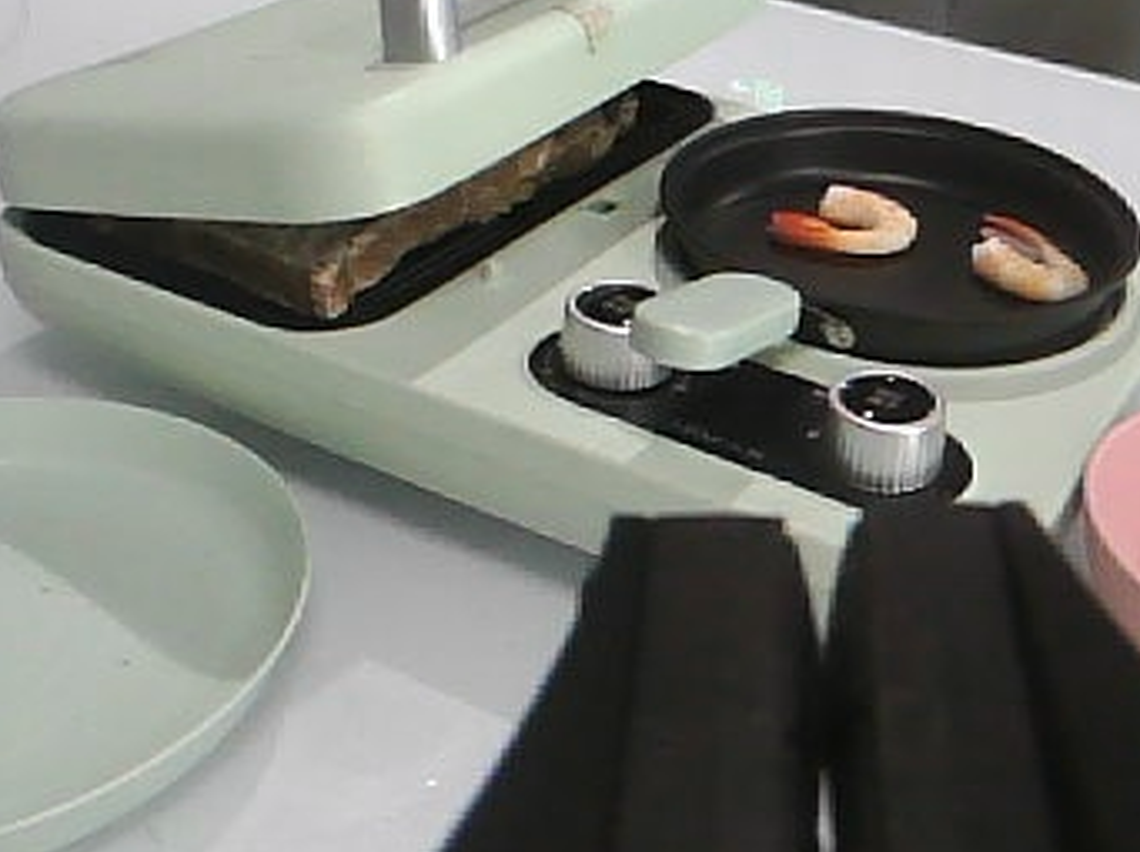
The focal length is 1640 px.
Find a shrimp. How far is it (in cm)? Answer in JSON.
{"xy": [854, 222], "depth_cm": 58.3}
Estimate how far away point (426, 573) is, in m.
0.475
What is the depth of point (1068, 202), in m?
0.596
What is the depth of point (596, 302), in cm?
47.1
